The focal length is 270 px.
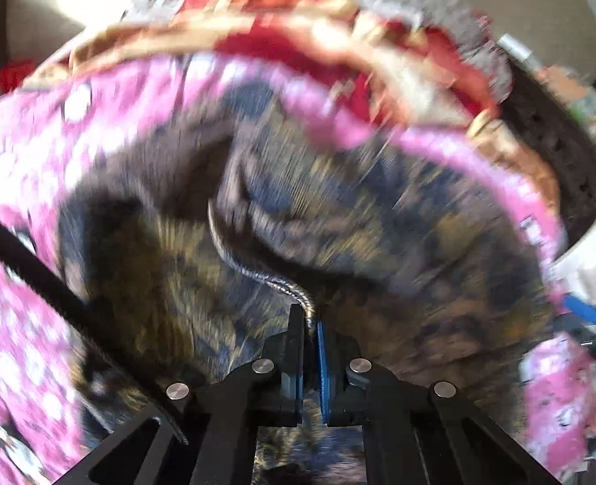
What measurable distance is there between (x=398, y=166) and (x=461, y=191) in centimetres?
6.9

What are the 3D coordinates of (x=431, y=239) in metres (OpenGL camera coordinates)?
(0.095, 0.002, -0.179)

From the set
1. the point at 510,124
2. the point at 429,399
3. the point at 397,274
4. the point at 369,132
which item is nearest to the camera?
the point at 429,399

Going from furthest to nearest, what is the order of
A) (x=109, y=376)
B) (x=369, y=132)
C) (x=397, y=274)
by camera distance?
1. (x=369, y=132)
2. (x=397, y=274)
3. (x=109, y=376)

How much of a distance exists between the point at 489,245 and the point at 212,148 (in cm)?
23.4

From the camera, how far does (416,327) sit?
0.572 ft

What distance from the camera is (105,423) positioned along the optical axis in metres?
0.085

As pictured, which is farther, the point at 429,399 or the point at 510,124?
the point at 510,124

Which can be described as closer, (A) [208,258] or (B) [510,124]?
(A) [208,258]

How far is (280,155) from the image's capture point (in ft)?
0.513

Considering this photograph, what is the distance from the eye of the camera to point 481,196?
0.211 meters

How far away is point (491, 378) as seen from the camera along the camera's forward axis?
0.175m

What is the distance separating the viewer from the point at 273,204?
0.518 feet

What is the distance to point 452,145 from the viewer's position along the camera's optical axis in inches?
11.03

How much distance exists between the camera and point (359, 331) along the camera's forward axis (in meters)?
0.163

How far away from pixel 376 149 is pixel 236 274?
137 mm

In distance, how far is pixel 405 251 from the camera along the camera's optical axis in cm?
17.0

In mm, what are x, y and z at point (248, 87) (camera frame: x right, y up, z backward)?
(-33, 102, -157)

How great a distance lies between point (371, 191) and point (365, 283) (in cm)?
6.9

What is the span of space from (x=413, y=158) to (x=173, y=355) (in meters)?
0.221

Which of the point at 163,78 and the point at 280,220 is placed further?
the point at 163,78

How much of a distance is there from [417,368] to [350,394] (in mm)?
121

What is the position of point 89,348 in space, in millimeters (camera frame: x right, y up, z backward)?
(-103, -50, -97)
